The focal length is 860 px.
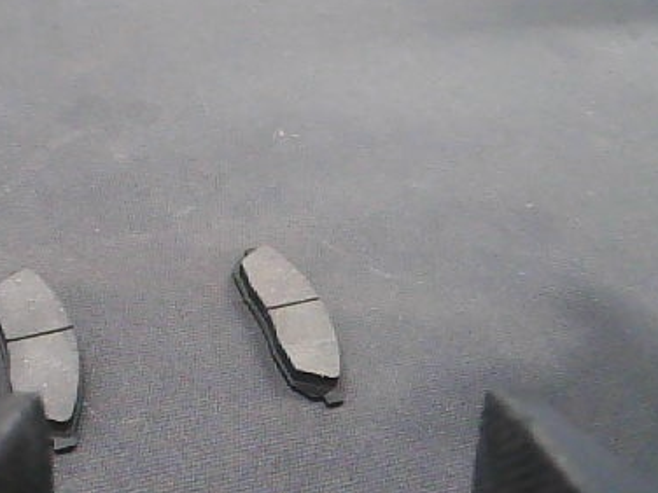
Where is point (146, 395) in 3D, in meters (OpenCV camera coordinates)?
(-0.090, 0.074, 0.421)

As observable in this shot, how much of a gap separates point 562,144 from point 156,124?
0.313 meters

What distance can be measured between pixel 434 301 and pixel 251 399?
138 millimetres

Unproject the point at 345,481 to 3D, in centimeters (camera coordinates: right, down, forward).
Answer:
(0.7, 11.0, 40.9)

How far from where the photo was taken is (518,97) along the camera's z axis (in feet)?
2.400

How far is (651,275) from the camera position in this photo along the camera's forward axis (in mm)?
576

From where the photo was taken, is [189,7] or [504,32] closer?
[189,7]

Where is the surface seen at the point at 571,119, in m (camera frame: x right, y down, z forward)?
(0.195, -0.103, 0.715)

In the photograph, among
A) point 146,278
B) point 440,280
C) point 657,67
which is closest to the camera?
point 146,278

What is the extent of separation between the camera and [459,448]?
1.435 feet

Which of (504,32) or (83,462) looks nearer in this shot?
(83,462)

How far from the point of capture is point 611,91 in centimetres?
76.9

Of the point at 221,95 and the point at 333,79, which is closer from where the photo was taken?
the point at 221,95

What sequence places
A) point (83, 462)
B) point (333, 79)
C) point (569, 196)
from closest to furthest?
point (83, 462), point (569, 196), point (333, 79)

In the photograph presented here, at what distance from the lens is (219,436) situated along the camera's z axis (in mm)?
413

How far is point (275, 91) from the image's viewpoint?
0.663 m

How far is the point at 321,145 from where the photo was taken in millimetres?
619

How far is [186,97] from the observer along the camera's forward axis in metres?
0.635

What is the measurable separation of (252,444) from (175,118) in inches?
11.12

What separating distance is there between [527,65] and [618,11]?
0.199 m

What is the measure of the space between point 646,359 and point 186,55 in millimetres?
403

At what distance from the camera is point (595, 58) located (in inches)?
32.09
